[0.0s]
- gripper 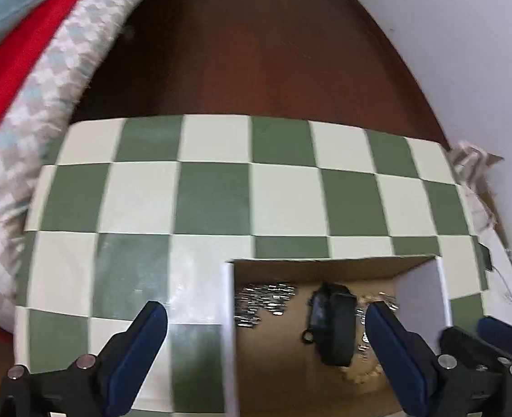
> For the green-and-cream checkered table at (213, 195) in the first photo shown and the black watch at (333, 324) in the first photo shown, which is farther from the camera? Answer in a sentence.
The green-and-cream checkered table lies farther out.
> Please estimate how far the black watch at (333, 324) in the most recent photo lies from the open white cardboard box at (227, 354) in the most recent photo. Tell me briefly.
About 3.2 in, straight-line.
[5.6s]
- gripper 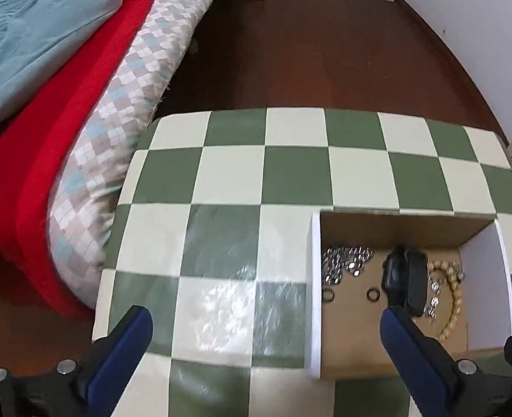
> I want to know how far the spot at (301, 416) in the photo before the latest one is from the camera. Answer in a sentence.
It's about 6.6 in away.
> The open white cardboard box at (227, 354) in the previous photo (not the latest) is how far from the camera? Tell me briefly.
Approximately 5.8 in.
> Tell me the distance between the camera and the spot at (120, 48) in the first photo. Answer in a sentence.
The depth is 39.4 in.
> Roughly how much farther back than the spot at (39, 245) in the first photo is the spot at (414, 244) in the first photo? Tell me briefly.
Approximately 2.4 in.
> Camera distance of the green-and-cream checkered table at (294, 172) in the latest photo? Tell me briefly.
Estimated at 11.9 in.
